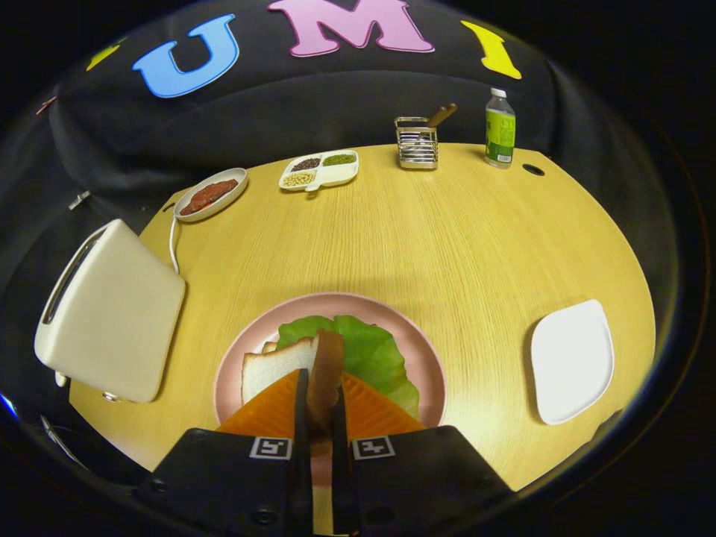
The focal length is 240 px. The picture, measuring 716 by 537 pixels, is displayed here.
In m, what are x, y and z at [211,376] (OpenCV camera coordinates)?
(-0.153, 0.133, 0.202)

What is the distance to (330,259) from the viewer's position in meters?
0.30

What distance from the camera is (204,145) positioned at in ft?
1.64

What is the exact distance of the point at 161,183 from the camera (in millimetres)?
567

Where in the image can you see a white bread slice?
[275, 365]

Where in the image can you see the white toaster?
(111, 313)

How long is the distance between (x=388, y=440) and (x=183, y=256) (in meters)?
0.43

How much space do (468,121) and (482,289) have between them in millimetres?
568

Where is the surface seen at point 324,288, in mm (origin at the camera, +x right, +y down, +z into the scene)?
(-37, 25, 268)

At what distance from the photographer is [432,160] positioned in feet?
1.29

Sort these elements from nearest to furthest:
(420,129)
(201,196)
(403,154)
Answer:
1. (420,129)
2. (403,154)
3. (201,196)

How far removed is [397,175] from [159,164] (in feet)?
2.32

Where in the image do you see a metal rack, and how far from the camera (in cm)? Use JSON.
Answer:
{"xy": [417, 142], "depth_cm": 37.5}

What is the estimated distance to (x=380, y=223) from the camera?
1.084 feet

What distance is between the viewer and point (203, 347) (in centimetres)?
22.7

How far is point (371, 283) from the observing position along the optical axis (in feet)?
0.86

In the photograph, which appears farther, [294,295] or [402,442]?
[294,295]

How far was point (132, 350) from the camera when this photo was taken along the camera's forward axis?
157mm

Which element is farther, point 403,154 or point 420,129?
point 403,154

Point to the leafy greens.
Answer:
[376, 350]

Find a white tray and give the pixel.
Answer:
(571, 359)

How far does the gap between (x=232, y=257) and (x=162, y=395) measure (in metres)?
0.24

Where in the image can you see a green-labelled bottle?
(500, 128)
